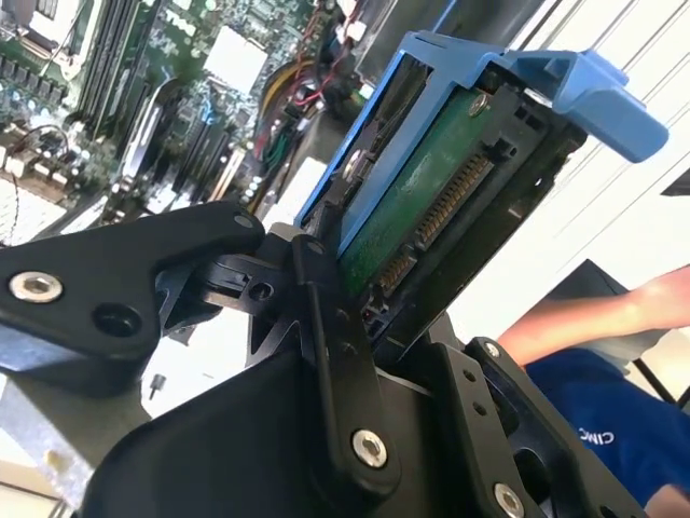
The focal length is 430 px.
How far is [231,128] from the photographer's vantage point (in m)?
0.429

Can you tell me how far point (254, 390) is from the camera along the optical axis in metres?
0.076

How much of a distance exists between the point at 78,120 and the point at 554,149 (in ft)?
1.542

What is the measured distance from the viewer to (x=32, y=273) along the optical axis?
0.067 metres

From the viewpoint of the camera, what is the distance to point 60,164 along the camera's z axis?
1.466 ft

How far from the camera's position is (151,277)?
0.079m

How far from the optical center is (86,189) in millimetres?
464

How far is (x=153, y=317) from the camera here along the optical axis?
7.2 cm

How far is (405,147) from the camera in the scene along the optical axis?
0.382 feet

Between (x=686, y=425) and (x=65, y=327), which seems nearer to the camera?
(x=65, y=327)

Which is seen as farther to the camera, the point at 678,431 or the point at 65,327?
the point at 678,431

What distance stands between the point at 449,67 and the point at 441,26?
0.679 feet

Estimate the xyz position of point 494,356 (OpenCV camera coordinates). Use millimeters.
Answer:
(42, 28, 118)

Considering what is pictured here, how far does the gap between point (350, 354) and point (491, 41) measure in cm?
27.7

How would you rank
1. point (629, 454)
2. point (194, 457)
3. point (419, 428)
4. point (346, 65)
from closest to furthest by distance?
point (194, 457), point (419, 428), point (346, 65), point (629, 454)

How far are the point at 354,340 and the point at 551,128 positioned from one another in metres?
0.061

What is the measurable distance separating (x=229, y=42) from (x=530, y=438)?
0.398 metres

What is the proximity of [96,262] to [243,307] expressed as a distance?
0.042 meters

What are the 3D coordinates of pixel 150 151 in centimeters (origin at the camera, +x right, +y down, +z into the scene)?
(-20.0, -10.9, 44.0)

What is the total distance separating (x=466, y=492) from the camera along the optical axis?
7.3 cm

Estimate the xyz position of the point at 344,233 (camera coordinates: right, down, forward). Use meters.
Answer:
(0.000, -0.007, 0.129)

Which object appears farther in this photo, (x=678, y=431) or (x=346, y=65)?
(x=678, y=431)

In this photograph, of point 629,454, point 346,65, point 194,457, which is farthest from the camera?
point 629,454
